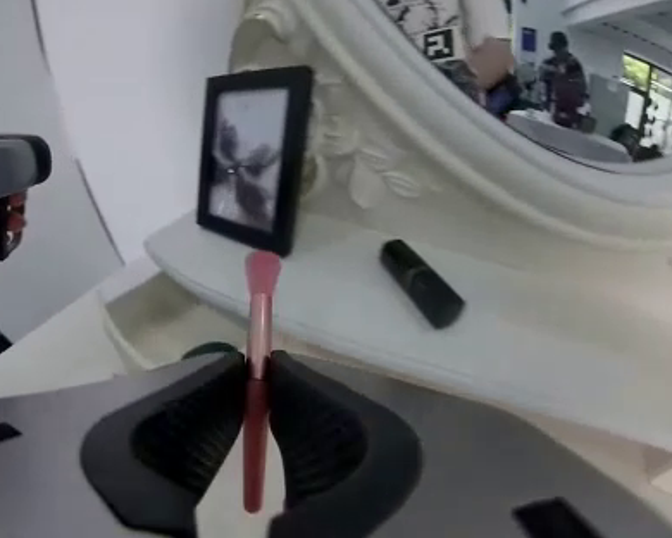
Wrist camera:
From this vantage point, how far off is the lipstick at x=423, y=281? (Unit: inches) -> 7.3in
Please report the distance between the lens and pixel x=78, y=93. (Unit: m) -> 0.370m
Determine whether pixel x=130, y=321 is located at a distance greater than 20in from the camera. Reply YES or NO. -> NO
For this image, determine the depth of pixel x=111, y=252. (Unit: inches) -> 33.4in
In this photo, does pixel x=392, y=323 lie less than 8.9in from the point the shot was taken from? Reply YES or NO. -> YES
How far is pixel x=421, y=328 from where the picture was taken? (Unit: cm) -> 17.8cm
